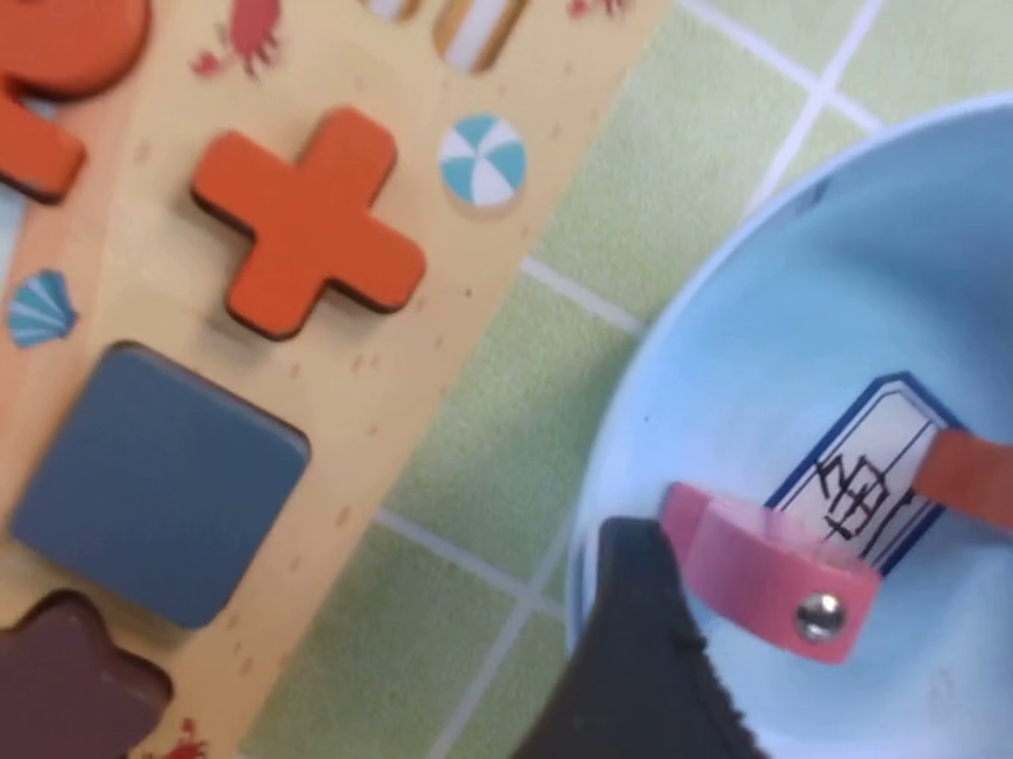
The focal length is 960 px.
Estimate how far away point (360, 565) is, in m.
0.17
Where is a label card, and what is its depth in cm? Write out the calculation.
Pixel: (863, 479)
Endpoints: (829, 432), (932, 521)
Apparent size = √((932 - 829)² + (521 - 432)²) = 136 px
Actual size ≈ 2.6 cm
Distance = focal length · actual size / apparent size = 960 · 2.6 / 136 = 18.4 cm
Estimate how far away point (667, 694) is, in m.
0.07
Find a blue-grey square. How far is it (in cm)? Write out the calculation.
Pixel: (157, 483)
Endpoints: (105, 587), (216, 386)
Apparent size = √((216 - 105)² + (587 - 386)²) = 230 px
Actual size ≈ 3.6 cm
Distance = focal length · actual size / apparent size = 960 · 3.6 / 230 = 15.0 cm
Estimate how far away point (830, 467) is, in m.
0.17
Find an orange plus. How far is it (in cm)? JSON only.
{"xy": [307, 219], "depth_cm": 15.5}
